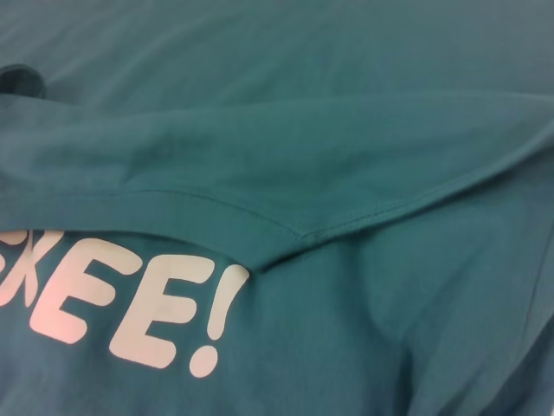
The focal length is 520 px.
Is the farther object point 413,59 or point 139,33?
point 139,33

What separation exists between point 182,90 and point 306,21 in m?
0.094

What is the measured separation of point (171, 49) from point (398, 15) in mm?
148

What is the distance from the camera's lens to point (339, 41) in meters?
0.326

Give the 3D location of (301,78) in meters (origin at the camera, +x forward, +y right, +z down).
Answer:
(0.313, 0.011, -0.078)

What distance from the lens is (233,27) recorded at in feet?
1.159

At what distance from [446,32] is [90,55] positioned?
0.767ft

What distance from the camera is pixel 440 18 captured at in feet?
1.059

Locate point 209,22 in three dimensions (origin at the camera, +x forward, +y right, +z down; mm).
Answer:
(360, -50, -127)

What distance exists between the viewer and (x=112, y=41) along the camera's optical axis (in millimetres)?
368

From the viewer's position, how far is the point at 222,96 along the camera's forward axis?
1.032ft

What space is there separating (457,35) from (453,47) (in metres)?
0.011

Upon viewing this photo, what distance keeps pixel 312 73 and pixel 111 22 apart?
0.547ft

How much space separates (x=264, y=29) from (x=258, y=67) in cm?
3.6

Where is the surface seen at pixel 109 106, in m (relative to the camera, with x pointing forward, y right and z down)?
(0.327, -0.107, -0.064)

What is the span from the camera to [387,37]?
0.320 metres

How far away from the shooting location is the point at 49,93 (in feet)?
1.135

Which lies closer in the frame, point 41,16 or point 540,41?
point 540,41

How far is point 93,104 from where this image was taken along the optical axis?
331 millimetres

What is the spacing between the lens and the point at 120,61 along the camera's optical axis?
352 millimetres
